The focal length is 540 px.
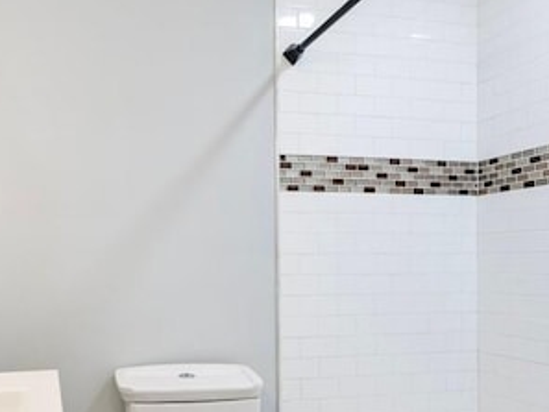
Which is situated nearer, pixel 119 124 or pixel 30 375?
pixel 30 375

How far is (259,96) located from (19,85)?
87 centimetres

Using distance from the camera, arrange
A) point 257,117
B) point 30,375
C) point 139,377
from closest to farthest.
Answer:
point 30,375 < point 139,377 < point 257,117

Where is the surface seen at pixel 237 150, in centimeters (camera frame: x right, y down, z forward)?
(-15, -20, 201)

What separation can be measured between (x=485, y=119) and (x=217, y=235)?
1.20 meters

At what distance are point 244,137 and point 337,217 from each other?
475 mm

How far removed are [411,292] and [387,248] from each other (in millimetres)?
202

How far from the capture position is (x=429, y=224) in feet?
7.60

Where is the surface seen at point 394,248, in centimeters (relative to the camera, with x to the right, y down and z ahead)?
(45, 18, 225)

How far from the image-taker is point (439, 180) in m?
2.35

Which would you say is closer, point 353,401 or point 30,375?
point 30,375

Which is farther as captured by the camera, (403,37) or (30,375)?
(403,37)

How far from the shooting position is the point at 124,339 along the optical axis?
1.78 metres

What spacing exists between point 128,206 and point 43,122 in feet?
1.33

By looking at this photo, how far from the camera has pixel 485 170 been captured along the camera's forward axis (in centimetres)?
238

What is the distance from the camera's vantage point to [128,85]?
187 cm

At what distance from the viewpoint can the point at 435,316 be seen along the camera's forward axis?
2.29 metres

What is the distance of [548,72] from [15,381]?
201cm

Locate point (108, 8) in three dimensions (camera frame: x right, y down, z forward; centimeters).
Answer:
(-59, -69, 186)

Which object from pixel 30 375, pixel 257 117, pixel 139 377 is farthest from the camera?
pixel 257 117

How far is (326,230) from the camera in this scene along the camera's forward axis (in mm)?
2141

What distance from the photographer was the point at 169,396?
165cm

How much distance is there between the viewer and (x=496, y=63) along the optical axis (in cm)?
236
